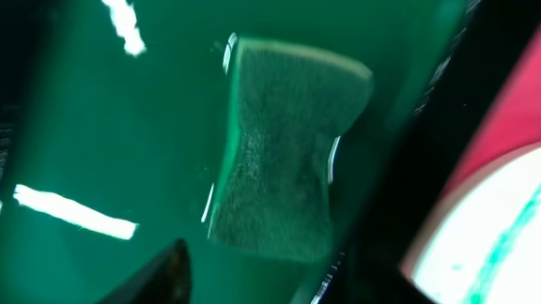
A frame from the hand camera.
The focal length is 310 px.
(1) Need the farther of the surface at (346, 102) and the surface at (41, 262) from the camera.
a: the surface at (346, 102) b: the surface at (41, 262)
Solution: b
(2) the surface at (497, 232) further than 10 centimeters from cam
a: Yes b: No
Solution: a
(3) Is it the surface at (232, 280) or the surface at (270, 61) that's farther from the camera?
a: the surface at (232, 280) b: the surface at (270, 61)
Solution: a
